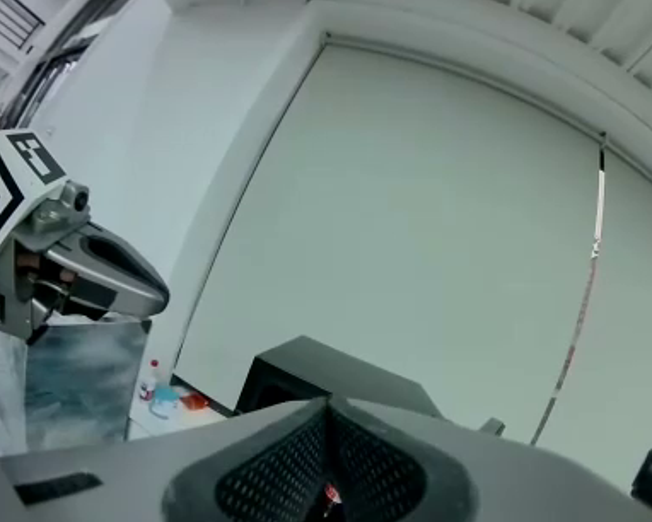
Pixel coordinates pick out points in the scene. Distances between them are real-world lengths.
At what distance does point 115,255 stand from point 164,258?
0.795m

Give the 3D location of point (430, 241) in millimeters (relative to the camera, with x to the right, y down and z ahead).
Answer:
(429, -81, 1006)

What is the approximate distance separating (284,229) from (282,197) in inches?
6.01

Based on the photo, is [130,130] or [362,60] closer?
[130,130]

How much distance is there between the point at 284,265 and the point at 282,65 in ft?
2.977

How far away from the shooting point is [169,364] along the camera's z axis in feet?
3.579

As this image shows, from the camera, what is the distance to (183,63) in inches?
33.54

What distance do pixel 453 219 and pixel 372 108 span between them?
65.0 cm

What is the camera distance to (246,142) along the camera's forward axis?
1.044 meters

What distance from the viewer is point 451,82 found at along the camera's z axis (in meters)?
1.077

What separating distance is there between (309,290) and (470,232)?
0.715 meters

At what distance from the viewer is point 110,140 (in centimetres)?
83.2

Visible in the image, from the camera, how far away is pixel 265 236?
3.702 feet

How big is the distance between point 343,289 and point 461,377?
2.005ft

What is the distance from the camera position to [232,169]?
1044 mm

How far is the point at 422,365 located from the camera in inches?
37.43

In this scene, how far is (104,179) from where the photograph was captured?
0.872 meters

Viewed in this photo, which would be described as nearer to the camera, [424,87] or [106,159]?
[106,159]

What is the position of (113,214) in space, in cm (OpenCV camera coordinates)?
(-89.8, -20.1, 91.1)

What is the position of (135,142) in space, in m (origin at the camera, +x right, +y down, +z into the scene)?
(-0.786, -0.490, 0.879)
